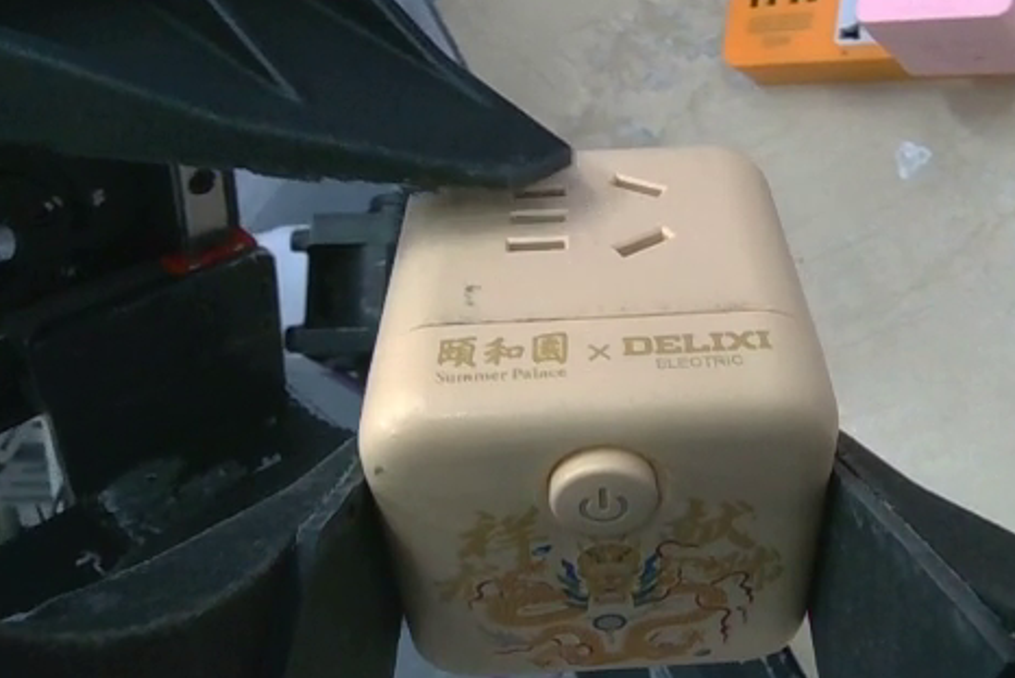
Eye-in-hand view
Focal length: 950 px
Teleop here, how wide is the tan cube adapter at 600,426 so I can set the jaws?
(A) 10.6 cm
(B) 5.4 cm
B
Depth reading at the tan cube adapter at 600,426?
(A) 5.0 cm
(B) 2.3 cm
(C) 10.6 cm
C
